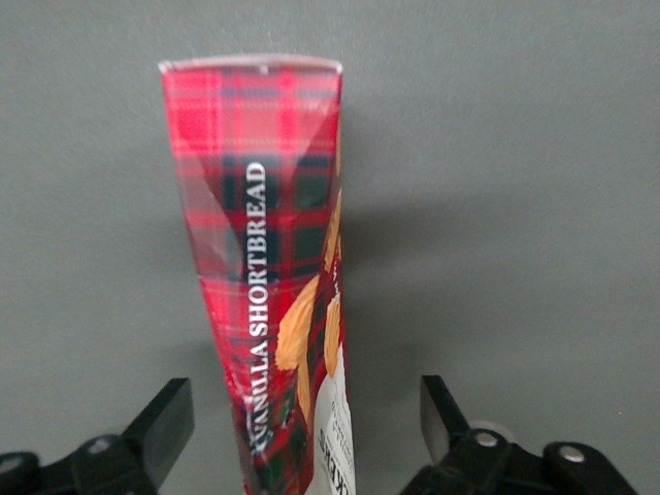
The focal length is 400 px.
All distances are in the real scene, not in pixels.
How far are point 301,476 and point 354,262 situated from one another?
11.0 centimetres

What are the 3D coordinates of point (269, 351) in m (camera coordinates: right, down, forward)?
(-0.017, 0.026, 0.106)

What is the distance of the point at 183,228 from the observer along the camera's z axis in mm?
204

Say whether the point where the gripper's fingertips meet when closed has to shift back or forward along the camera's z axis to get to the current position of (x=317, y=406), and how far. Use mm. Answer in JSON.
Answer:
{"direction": "back", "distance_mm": 22}

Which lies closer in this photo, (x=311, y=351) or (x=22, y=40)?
(x=311, y=351)

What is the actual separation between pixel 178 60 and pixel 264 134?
0.403ft

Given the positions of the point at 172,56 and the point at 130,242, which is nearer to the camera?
the point at 172,56

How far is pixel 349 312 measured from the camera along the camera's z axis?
222 millimetres

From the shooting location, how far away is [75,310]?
211 millimetres

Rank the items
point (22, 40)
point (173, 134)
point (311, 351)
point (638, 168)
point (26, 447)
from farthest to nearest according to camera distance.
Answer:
point (26, 447) → point (638, 168) → point (22, 40) → point (311, 351) → point (173, 134)

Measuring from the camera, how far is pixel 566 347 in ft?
0.775

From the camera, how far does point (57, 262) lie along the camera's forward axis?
204 millimetres

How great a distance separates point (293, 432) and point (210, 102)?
9.5cm

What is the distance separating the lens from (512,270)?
0.221 meters

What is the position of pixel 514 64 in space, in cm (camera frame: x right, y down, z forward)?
(8.8, -9.1, 19.2)

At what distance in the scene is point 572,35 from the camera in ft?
0.625

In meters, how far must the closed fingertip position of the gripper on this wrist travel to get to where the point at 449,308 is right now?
0.101

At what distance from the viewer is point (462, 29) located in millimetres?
187

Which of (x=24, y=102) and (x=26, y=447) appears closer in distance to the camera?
(x=24, y=102)

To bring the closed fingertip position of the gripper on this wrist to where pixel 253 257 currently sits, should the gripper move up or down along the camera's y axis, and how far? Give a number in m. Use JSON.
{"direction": "up", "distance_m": 0.051}

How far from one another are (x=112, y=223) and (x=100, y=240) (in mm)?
12

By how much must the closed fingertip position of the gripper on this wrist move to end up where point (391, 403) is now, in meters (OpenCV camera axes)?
(0.047, 0.038, 0.076)

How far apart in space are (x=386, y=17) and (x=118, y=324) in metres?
0.206

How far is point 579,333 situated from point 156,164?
0.826 feet

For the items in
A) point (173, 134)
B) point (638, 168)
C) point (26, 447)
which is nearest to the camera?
point (173, 134)

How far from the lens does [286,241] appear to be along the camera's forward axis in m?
0.099

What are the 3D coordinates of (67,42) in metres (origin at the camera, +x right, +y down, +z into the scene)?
(-0.119, -0.094, 0.178)
